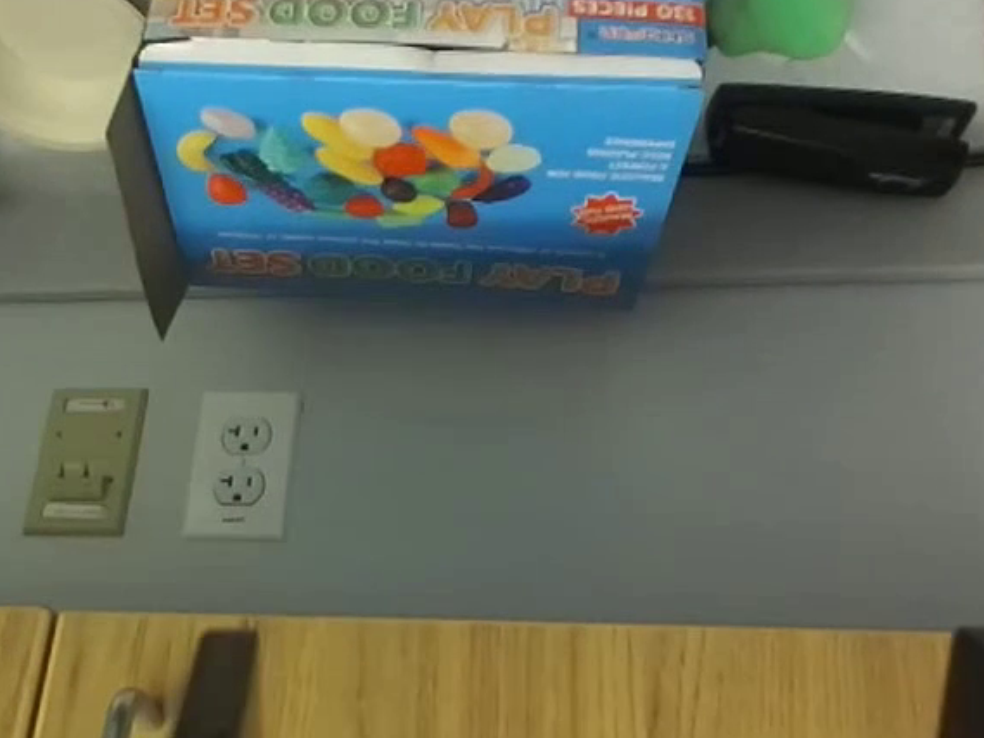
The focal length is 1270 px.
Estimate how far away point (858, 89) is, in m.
0.809
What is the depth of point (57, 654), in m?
0.404
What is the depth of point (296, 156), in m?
0.671
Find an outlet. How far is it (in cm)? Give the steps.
Location: (246, 424)
Opposite edges: (191, 459), (287, 470)
Apparent size = sqrt((287 - 191)^2 + (470 - 459)^2) = 97 px
True size ≈ 6.6 cm
Distance from the camera = focal length * true size / apparent size = 1270 * 6.6 / 97 = 86.4 cm
